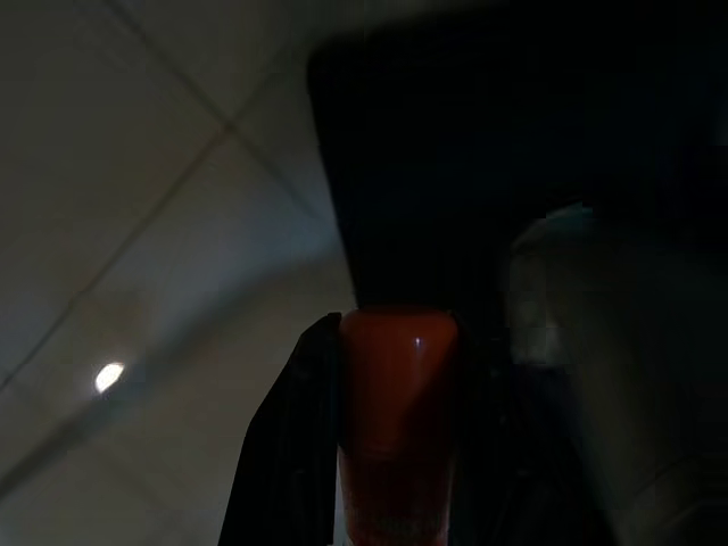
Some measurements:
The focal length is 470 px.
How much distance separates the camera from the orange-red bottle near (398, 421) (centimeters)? 9cm
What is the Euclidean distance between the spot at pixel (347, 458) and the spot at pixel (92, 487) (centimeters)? 95cm
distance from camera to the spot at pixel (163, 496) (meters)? 0.82m
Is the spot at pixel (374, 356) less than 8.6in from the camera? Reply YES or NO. YES
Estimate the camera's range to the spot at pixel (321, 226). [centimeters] 64cm
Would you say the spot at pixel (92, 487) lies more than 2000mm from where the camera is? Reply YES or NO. NO
